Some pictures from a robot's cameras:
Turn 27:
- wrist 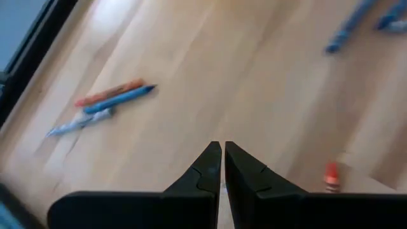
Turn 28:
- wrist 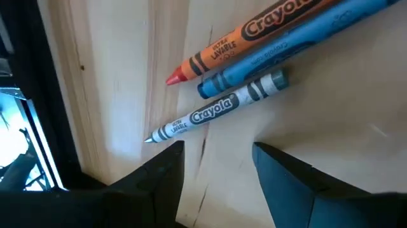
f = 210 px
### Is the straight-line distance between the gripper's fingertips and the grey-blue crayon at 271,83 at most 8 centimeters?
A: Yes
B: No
A

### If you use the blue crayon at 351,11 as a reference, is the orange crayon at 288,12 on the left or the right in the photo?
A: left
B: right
A

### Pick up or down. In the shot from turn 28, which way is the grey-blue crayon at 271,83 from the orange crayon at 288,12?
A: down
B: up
A

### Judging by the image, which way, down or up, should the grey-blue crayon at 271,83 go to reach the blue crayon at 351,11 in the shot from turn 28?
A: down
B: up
B

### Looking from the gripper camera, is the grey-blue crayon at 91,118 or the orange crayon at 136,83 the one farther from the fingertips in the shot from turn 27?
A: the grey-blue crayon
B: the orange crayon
A

